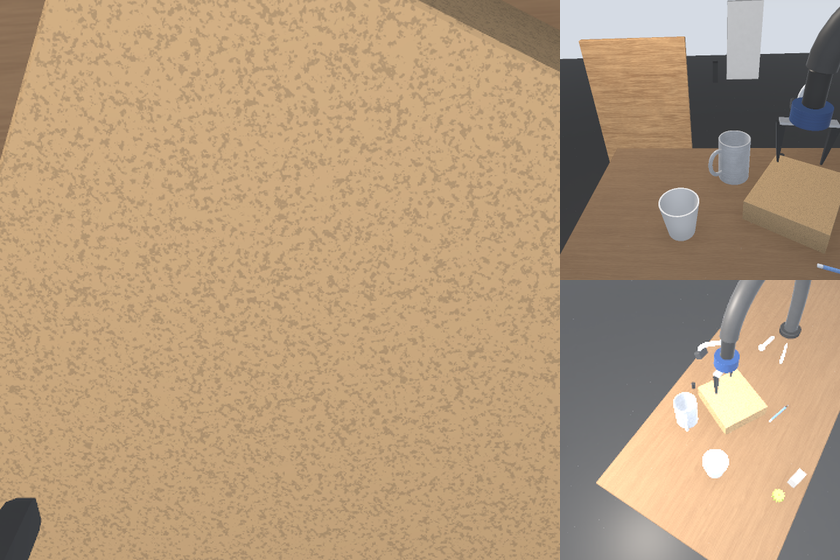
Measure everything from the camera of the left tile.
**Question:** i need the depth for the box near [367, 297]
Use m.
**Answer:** 0.142 meters

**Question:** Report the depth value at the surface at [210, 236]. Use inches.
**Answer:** 5.5 inches

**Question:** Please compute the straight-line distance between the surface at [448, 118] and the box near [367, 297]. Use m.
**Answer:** 0.035 meters

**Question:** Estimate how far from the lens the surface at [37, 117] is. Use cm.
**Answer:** 13.2 centimeters

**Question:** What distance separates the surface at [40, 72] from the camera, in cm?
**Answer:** 12.8 centimeters

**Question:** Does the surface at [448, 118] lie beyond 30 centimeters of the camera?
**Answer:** Nope

